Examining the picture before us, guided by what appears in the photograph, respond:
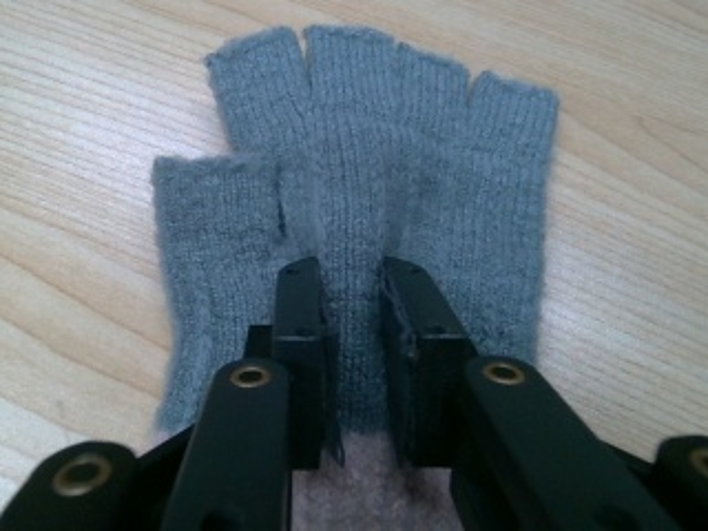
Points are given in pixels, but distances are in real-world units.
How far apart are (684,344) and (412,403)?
9.0cm

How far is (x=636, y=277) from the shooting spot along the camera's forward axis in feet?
0.438

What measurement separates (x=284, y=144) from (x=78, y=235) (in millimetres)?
59

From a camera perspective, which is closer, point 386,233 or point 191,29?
point 386,233

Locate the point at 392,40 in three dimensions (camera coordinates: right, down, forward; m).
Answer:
(0.010, -0.062, 0.134)

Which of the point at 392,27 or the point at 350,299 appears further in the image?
the point at 392,27

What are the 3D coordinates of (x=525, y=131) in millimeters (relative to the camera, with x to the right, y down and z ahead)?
(44, -34, 128)

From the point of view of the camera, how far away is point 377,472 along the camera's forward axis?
0.089 m

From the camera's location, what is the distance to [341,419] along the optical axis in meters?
0.093

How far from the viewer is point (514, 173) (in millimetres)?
121

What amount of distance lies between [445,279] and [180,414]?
0.201 feet

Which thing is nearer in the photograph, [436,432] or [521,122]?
[436,432]

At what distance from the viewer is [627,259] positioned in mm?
135

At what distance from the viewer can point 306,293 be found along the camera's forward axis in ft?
0.285

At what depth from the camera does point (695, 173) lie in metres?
0.148

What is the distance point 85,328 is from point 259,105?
70mm

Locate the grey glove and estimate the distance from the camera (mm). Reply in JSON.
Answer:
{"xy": [361, 189], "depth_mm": 104}

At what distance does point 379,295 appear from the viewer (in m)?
0.098
